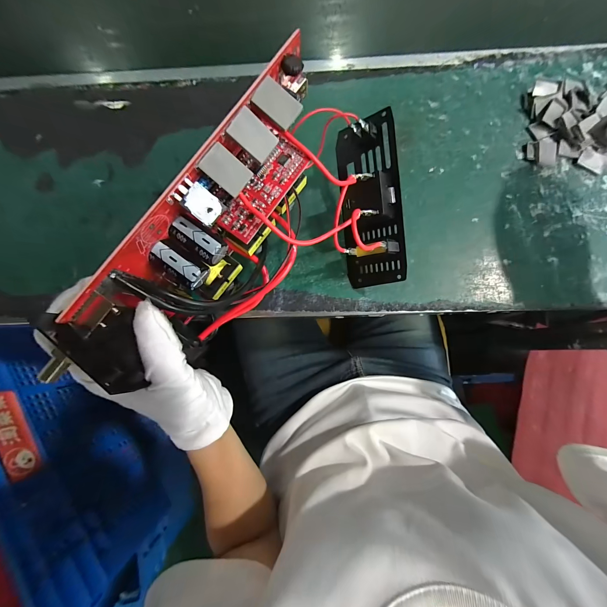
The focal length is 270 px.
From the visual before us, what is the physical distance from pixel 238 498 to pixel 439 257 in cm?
29.7

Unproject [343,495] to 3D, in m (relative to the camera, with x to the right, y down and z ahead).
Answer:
(0.036, 0.173, 0.239)

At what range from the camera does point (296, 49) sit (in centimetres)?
15.1

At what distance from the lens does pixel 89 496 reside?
17.52 inches

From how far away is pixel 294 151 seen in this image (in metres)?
0.17

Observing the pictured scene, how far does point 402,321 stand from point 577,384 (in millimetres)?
583

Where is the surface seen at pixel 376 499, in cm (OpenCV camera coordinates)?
(6.1, 16.4, 22.2)

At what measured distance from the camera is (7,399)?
41.2 centimetres

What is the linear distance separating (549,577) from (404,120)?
0.35 meters

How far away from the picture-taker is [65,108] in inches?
10.63

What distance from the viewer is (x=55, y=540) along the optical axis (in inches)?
14.54

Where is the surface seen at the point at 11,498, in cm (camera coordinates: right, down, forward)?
(-38.6, 25.8, 35.2)

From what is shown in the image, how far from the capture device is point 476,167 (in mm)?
266

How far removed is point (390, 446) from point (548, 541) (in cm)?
13.6

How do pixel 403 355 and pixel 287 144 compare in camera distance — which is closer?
pixel 287 144

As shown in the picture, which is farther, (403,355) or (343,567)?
(403,355)

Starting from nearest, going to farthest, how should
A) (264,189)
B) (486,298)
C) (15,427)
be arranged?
(264,189) < (486,298) < (15,427)

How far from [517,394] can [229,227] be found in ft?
2.69

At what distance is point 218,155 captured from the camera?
0.14 metres

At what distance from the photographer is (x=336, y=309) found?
9.97 inches

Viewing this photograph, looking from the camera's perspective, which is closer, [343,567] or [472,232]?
[343,567]

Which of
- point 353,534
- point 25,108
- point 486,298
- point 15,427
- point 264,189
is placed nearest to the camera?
point 264,189

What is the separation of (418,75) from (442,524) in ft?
1.31
